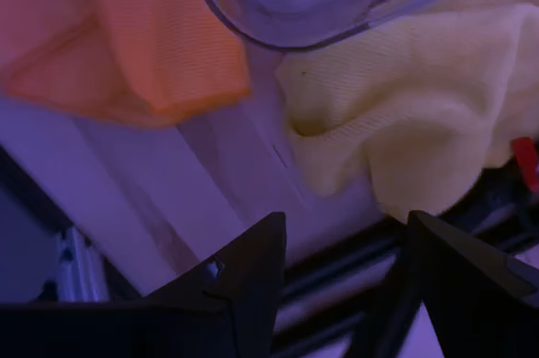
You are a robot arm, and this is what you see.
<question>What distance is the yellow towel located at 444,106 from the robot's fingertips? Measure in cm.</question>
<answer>10.2</answer>
